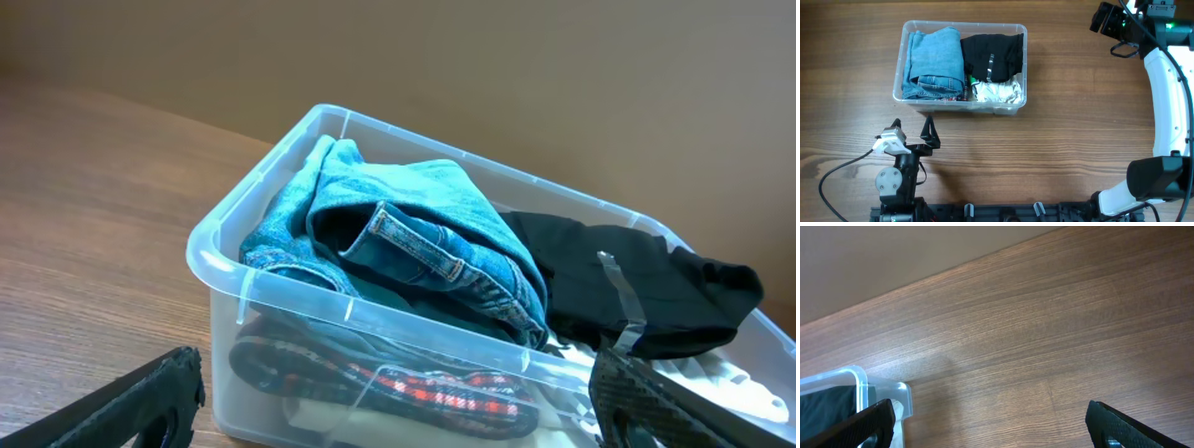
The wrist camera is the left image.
<question>the depth at the black garment @ x=648, y=286? Answer in cm. A rough figure will do. Answer in a sentence.</question>
<answer>I'd estimate 30 cm.</answer>
<question>What's the camera's distance to the container @ x=219, y=248? Answer in cm. A rough figure will do. Tell me briefly.</question>
<answer>Looks like 18 cm.</answer>
<question>Please identify which of the spot at pixel x=639, y=178 and the spot at pixel x=21, y=177 is nearest the camera. Tell me briefly.</question>
<answer>The spot at pixel x=21, y=177, I think.</answer>
<question>Ranking the spot at pixel x=666, y=102 and the spot at pixel x=123, y=397 by distance from the camera, which comes out farther? Answer in a sentence.</question>
<answer>The spot at pixel x=666, y=102 sits farther back.</answer>
